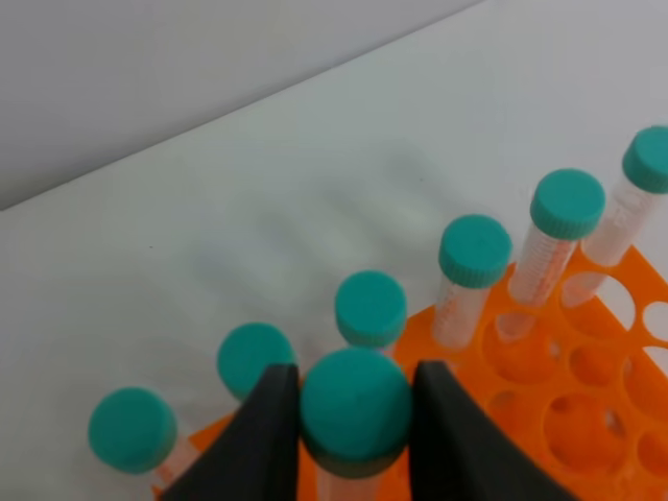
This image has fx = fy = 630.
At what distance from the camera does the test tube at x=355, y=410 appear? [cm]
Answer: 10.8 centimetres
At what distance from the camera does the surface at x=605, y=422 appear? [cm]
Answer: 25.9 centimetres
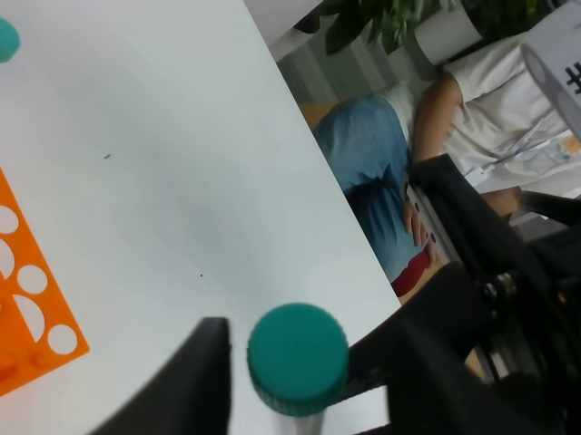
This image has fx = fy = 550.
At what distance from the camera does the teal-green cap at x=299, y=358 appear? [cm]
Answer: 10.9 centimetres
At what distance from the camera does the surface at x=263, y=246 appear? [cm]
Answer: 51.3 centimetres
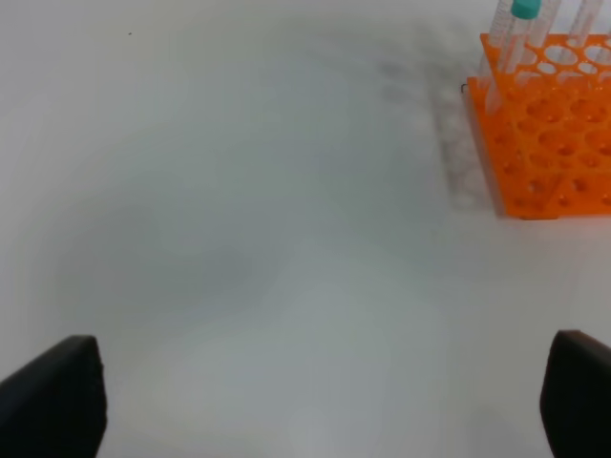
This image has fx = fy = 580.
At what distance from the camera does the rack at x=549, y=135 appear? [cm]
Answer: 48.0 centimetres
At what distance from the camera does the surface at x=208, y=133 appear? [cm]
Answer: 54.2 centimetres
